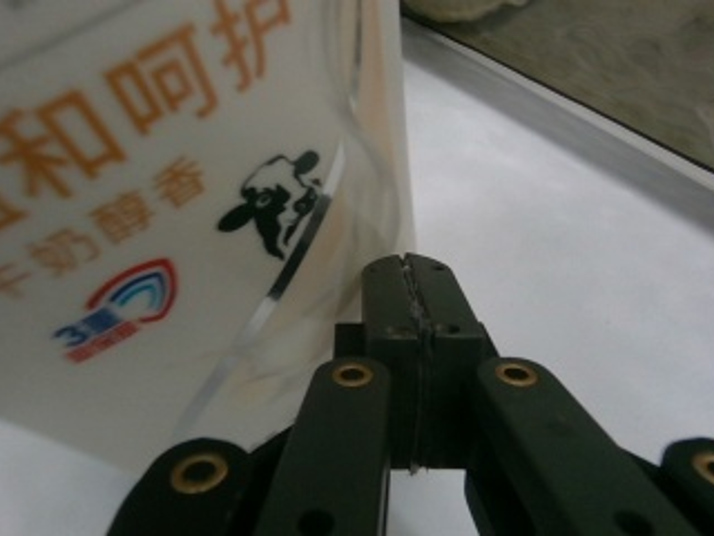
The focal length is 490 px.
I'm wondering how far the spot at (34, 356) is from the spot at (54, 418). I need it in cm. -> Around 1.9 cm.
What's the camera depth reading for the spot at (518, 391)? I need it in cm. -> Around 6.6 cm.
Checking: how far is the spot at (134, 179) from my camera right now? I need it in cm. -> Around 5.2 cm.
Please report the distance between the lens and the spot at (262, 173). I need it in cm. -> Around 6.4 cm.
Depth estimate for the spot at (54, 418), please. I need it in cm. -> Around 7.4 cm.
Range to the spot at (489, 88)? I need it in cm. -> Around 21.0 cm.
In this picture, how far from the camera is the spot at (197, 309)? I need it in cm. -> Around 7.1 cm.
